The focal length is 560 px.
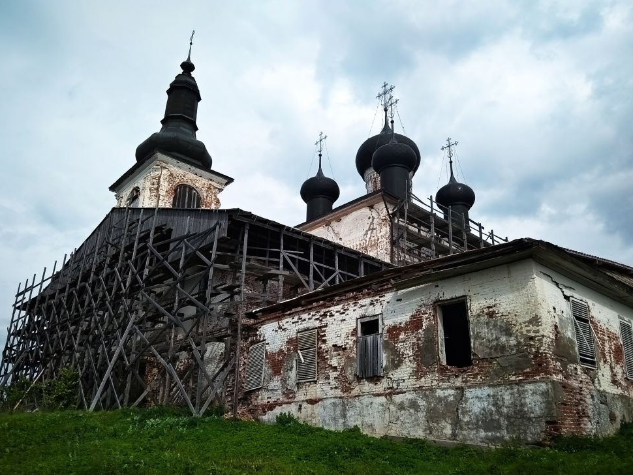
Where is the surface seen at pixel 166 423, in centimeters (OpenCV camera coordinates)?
(-317, 395, 1196)

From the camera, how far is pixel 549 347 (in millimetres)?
9181

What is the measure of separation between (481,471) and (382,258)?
17266mm

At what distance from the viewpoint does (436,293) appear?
428 inches

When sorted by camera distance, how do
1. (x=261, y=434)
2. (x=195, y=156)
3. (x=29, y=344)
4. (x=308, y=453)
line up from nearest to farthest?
(x=308, y=453), (x=261, y=434), (x=29, y=344), (x=195, y=156)

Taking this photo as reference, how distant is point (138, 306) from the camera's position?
1804 cm

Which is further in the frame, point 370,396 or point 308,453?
point 370,396

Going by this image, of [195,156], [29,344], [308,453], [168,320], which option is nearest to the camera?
[308,453]

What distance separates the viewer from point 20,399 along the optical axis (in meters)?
18.2

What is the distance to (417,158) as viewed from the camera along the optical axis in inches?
1335

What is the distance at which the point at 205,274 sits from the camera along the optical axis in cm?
1695

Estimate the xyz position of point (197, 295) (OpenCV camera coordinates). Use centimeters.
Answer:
(-359, 176, 1701)

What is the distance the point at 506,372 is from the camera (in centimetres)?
935

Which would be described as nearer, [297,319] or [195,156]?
[297,319]

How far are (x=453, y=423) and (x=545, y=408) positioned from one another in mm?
1612

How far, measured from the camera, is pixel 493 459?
838 cm

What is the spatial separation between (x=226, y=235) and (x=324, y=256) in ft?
13.3

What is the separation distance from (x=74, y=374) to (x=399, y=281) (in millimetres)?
12127

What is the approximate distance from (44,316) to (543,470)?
69.8ft

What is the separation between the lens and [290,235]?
18.2m

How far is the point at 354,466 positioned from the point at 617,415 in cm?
523

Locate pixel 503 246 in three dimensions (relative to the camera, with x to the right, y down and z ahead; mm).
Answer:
(3290, 167, 9914)
